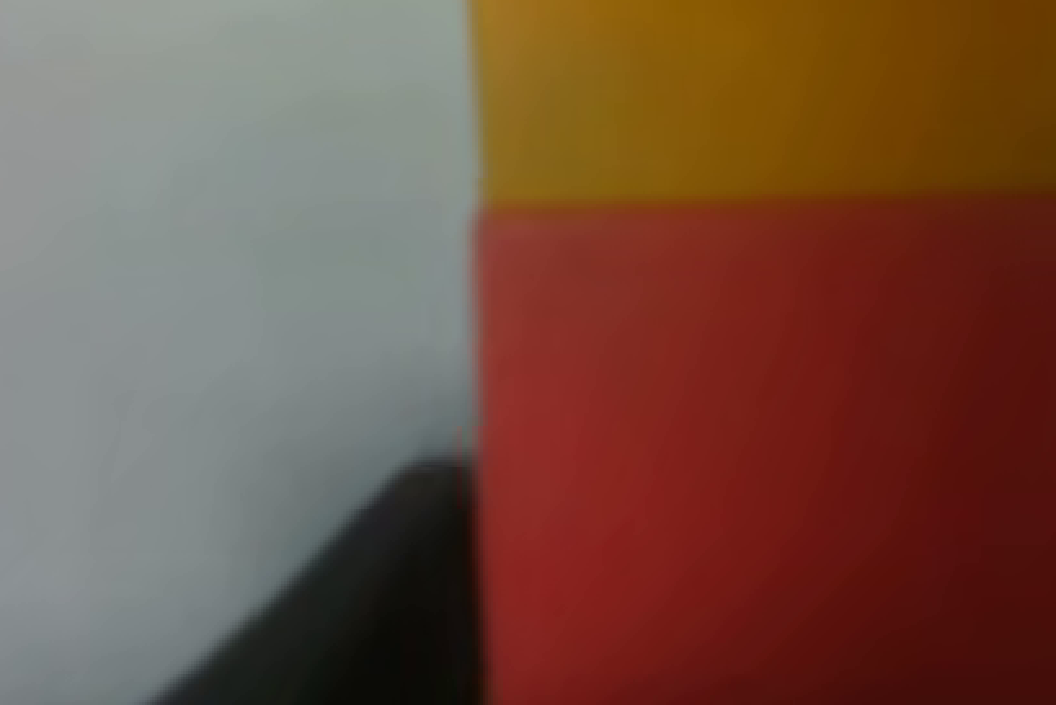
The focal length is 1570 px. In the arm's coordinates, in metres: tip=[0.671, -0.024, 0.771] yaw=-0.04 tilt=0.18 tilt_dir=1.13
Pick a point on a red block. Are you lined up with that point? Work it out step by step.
Red block: at (897, 473)
Spot straight below the gripper: (789, 530)
Gap right in the picture ≈ 0.003 m
Gap up in the picture ≈ 0.017 m
Picture right, in the arm's axes = (cos(yaw), sin(yaw)) = (cos(-0.04), sin(-0.04)) = (0.999, -0.040)
Picture up, in the arm's axes = (-sin(yaw), cos(yaw)) = (0.040, 0.999)
Move = gap right * picture right + gap up * picture up = 0.003 * (0.999, -0.040) + 0.017 * (0.040, 0.999) = (0.004, 0.017) m
New position = tip + move = (0.671, -0.024) + (0.004, 0.017) = (0.675, -0.007) m
Length of the move = sqrt(0.004^2 + 0.017^2) = 0.017 m
Lined up (within 0.02 m)? 0.017 < 0.02, so yes
